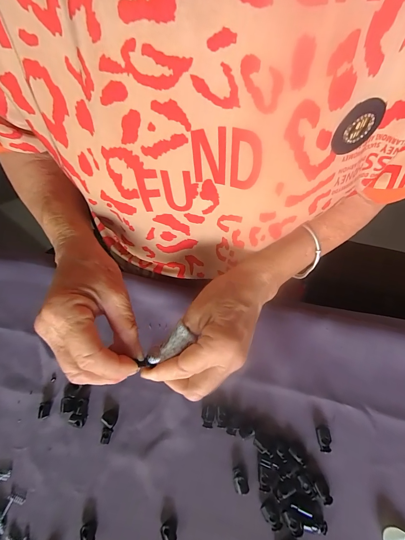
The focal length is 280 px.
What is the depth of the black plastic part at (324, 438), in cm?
26.4
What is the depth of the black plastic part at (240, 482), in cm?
25.4
